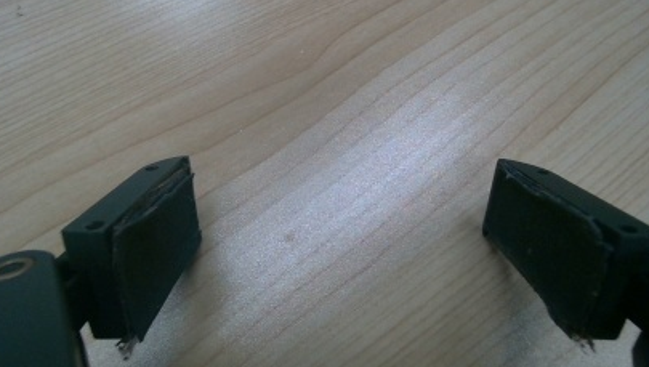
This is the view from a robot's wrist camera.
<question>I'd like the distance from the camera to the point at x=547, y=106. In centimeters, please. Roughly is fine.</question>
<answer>12 cm.</answer>
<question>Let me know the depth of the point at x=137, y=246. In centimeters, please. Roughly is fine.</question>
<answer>6 cm.</answer>
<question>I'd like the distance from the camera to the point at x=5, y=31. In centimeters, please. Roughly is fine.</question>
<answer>13 cm.</answer>
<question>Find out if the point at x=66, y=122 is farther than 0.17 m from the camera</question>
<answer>No.</answer>
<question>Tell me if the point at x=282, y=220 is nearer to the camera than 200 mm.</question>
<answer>Yes.</answer>
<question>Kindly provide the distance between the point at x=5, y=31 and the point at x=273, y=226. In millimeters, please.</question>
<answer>128 mm.</answer>
